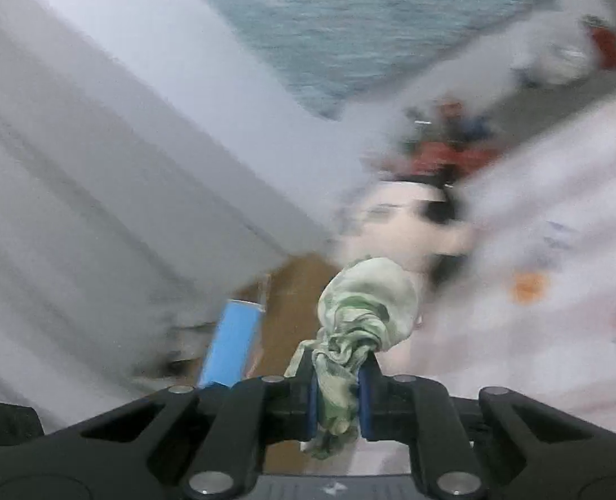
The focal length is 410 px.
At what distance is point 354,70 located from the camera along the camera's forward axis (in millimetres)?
1691

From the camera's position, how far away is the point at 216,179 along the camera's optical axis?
1.68m

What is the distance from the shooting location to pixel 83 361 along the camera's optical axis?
136.3cm

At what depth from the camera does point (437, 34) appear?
1.46 meters

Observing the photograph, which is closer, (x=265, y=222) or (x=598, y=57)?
(x=598, y=57)

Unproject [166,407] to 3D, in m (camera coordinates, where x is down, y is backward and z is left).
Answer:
(0.032, -0.075, 0.029)

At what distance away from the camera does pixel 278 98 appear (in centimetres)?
182.7

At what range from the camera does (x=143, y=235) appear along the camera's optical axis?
5.251ft

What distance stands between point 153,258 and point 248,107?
0.76 metres

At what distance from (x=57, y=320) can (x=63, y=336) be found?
68 millimetres

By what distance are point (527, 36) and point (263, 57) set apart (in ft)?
3.89

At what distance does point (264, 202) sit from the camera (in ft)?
5.52

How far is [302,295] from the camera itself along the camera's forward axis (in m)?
0.46

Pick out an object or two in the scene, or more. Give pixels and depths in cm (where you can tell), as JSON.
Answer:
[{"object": "green scrunchie", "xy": [363, 311], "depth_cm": 11.6}, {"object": "checked tabletop", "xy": [583, 232]}]

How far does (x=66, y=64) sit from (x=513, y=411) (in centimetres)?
197.0

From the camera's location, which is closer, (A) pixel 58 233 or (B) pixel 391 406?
(B) pixel 391 406

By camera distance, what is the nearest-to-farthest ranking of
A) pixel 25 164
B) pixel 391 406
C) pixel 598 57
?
pixel 391 406 → pixel 598 57 → pixel 25 164

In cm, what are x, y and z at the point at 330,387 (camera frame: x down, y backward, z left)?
(3.7, -10.6, -0.6)
